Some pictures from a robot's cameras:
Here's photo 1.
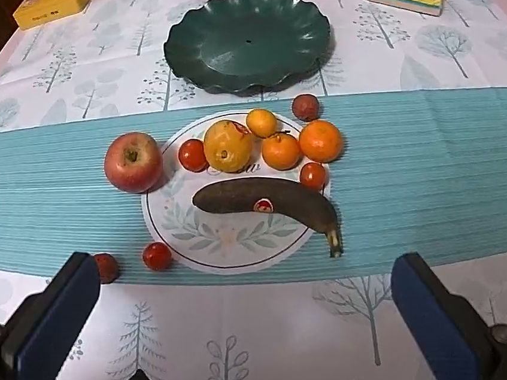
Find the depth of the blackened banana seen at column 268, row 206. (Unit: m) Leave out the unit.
0.347

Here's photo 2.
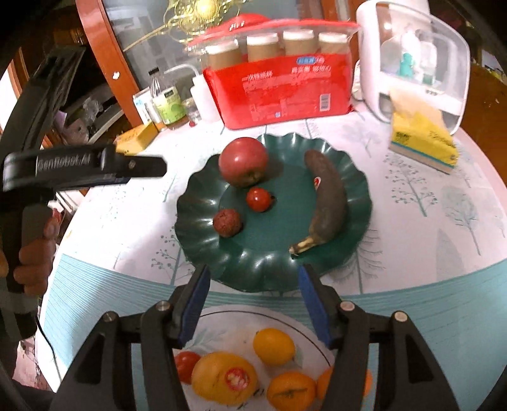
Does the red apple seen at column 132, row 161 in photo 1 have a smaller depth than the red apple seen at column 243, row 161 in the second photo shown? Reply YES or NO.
NO

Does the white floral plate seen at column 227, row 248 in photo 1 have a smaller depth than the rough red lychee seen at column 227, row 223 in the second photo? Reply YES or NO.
NO

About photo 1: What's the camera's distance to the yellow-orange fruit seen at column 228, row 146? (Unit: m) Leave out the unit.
0.372

